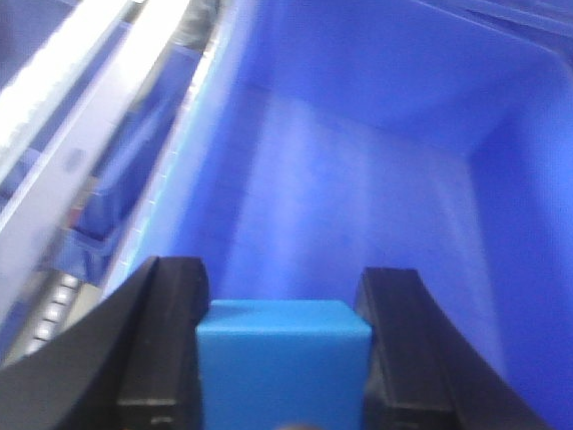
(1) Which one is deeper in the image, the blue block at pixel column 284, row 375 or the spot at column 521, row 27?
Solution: the spot at column 521, row 27
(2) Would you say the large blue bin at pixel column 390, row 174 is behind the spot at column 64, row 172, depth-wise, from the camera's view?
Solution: yes
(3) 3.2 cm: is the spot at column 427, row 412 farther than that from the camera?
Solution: yes
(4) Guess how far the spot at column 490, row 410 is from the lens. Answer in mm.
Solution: 73 mm
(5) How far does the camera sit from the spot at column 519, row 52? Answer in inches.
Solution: 20.1 in
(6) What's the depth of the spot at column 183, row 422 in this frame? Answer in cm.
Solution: 8.2 cm
